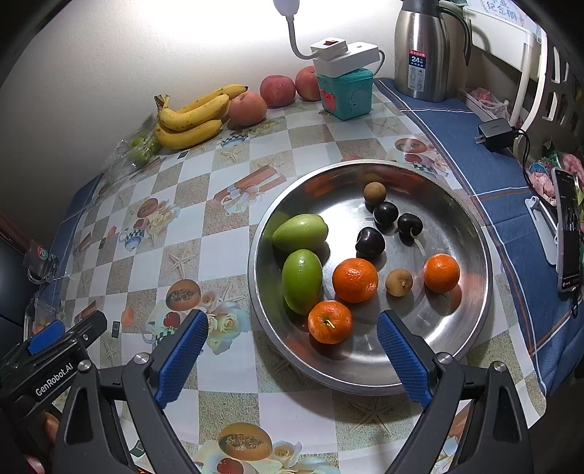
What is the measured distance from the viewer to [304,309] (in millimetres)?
187

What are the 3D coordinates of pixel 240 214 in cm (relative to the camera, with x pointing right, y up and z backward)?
(-6.4, 4.6, -27.5)

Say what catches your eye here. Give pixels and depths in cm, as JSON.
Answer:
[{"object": "wide steel plate", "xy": [460, 321], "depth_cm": 15.3}]

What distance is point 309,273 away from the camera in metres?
0.187

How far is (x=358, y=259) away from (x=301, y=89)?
14.84 inches

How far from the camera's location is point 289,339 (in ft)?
0.571

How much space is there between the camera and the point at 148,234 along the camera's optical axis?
0.988 feet

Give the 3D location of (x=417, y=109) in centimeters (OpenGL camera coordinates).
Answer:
(24.9, 27.9, -32.2)

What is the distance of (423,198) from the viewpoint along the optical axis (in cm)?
21.7

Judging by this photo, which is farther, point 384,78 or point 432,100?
point 384,78

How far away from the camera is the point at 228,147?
35.1 centimetres

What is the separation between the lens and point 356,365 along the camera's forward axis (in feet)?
0.539

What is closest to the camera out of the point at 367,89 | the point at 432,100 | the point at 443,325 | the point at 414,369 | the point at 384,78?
the point at 414,369

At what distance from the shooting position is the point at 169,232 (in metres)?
0.291

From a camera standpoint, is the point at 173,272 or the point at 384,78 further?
the point at 384,78

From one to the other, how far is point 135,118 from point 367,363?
713 millimetres

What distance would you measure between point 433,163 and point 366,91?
16.4 centimetres

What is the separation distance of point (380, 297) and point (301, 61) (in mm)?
504
